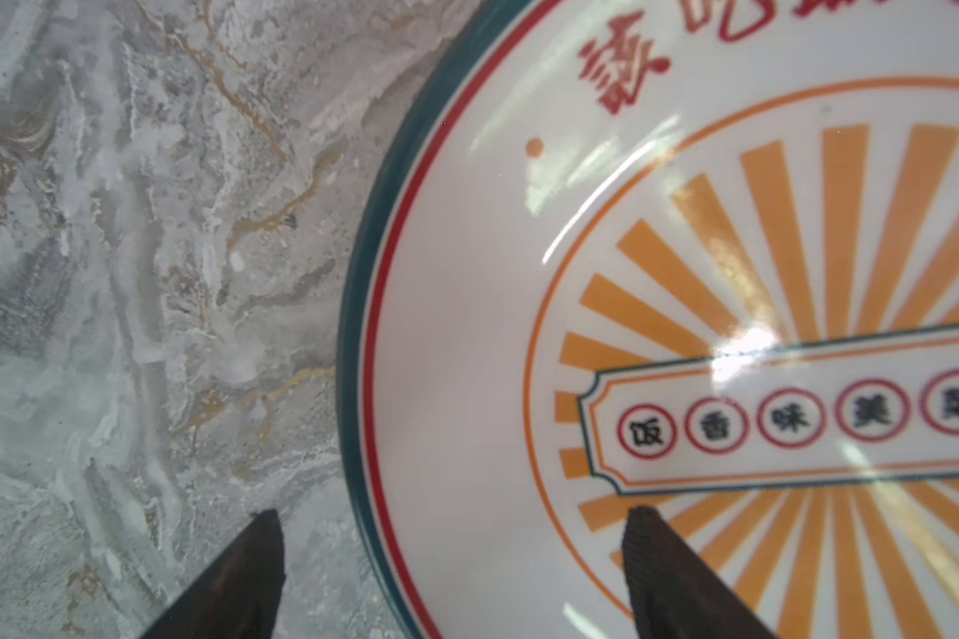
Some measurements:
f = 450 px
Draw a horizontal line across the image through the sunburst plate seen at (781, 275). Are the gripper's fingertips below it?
yes
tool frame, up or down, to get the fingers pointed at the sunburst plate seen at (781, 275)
up
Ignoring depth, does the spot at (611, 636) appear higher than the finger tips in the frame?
no
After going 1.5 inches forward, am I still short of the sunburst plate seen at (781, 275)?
no
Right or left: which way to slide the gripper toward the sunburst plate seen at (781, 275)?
right
